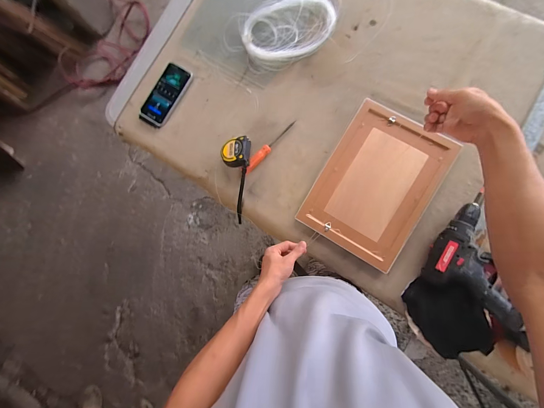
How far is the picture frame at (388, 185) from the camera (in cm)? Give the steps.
Edges: (414, 121), (340, 246)
True span across the line of sight ≈ 32.5 cm
Span in the image = √((414 − 340)² + (246 − 121)²) = 145 px
Focal length ≈ 260 px
Depth = focal length × true span / span in the image = 260 × 32.5 / 145 = 58.3 cm
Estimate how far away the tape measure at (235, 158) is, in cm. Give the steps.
Edges: (246, 135), (239, 223)
True span across the line of sight ≈ 21.3 cm
Span in the image = √((246 − 239)² + (223 − 135)²) = 88 px
Depth = focal length × true span / span in the image = 260 × 21.3 / 88 = 62.9 cm
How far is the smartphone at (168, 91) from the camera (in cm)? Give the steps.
Edges: (182, 68), (148, 123)
True span across the line of sight ≈ 16.8 cm
Span in the image = √((182 − 148)² + (123 − 68)²) = 65 px
Depth = focal length × true span / span in the image = 260 × 16.8 / 65 = 67.2 cm
